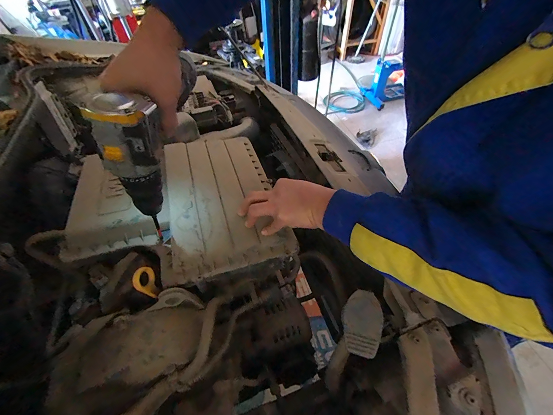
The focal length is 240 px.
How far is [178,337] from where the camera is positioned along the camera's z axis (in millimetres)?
325

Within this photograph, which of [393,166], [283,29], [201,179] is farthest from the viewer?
[393,166]

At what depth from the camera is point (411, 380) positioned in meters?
0.311

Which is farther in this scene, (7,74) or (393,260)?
(7,74)

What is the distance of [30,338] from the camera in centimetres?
52.8

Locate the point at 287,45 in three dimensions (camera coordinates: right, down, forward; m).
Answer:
(0.067, -1.038, 1.567)

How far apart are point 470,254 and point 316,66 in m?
1.918

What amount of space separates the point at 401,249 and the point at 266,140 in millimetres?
763

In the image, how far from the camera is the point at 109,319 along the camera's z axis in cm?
31.9

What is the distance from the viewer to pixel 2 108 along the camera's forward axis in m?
0.461

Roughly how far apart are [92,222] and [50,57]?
0.724m

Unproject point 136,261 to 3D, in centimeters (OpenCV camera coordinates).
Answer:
(-20.9, 8.0, 36.6)

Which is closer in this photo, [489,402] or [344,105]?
[489,402]

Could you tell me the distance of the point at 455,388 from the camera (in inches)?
12.18

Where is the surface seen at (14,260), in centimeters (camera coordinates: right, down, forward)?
(-56.2, 11.3, 52.3)

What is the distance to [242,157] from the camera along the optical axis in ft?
1.818

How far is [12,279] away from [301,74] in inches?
72.45

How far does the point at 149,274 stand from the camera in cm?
35.4

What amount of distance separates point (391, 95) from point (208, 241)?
2.726m

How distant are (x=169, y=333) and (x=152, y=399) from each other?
71mm

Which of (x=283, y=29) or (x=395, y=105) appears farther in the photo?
(x=395, y=105)

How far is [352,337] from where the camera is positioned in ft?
1.181

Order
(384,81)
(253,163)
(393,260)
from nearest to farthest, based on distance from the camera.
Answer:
1. (393,260)
2. (253,163)
3. (384,81)
